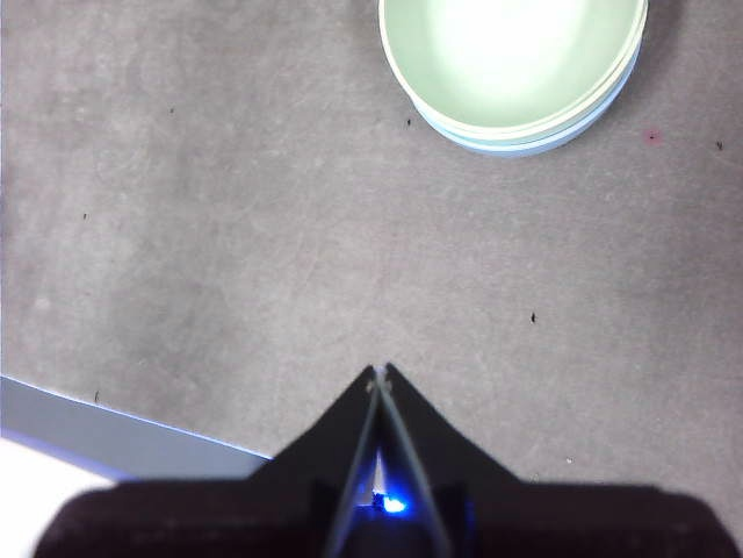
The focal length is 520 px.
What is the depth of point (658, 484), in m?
0.295
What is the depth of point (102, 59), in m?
0.493
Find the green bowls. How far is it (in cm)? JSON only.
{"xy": [511, 57], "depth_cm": 35.3}
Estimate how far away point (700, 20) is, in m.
0.329
